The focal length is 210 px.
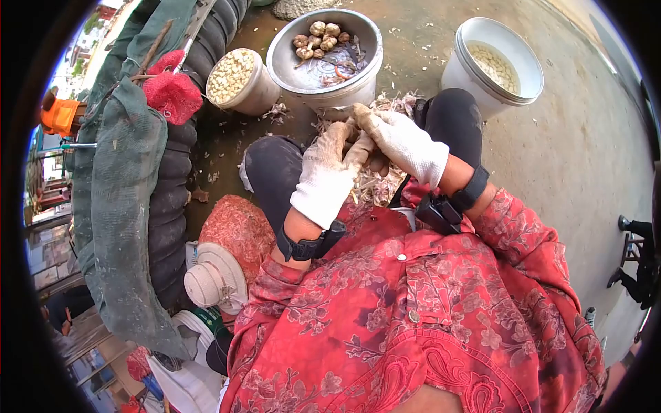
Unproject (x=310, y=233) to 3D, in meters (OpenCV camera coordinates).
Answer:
(-0.045, 0.030, 0.264)

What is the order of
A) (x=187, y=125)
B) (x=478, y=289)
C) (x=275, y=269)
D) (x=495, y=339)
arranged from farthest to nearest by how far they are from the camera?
(x=187, y=125) > (x=275, y=269) > (x=478, y=289) > (x=495, y=339)

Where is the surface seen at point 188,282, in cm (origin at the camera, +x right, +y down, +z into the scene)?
(-56.3, 25.7, 56.3)

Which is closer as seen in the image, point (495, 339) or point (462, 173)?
point (495, 339)

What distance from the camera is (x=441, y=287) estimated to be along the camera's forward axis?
0.594 feet

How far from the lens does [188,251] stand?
3.022ft

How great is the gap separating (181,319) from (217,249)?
454 mm

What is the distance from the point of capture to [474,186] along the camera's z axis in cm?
21.3

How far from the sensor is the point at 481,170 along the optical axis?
216 millimetres

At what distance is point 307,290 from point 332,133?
0.195 meters

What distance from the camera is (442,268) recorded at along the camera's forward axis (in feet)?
0.661

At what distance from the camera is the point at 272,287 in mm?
274

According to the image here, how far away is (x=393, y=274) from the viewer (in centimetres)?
22.3

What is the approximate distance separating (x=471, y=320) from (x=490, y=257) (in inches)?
3.93

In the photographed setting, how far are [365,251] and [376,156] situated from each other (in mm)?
127

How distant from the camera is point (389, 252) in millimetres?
248

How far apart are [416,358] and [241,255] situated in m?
0.720

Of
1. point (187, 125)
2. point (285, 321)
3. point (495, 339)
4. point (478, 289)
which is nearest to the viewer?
point (495, 339)

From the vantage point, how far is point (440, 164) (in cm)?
21.8

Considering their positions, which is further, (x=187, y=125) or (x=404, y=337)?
(x=187, y=125)

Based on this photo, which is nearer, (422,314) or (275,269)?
(422,314)

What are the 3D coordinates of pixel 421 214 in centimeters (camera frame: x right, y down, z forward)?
(9.9, 0.7, 27.0)

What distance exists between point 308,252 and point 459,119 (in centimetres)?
34.0
